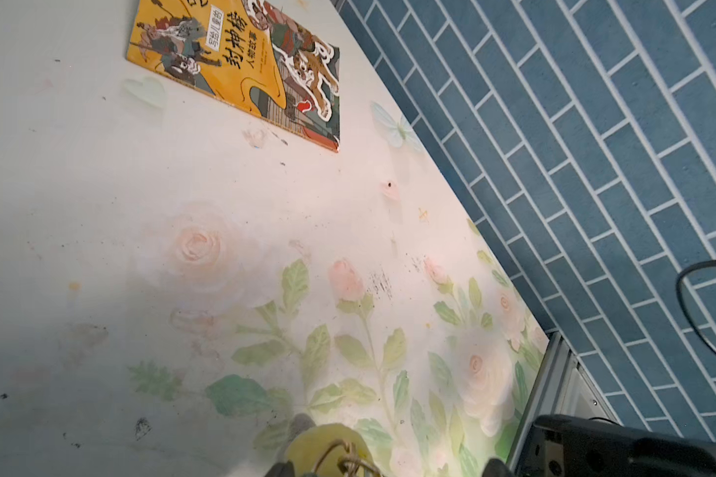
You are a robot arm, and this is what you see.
Based on the hand-eye camera, up or down to aim at the yellow picture book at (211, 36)?

Up.

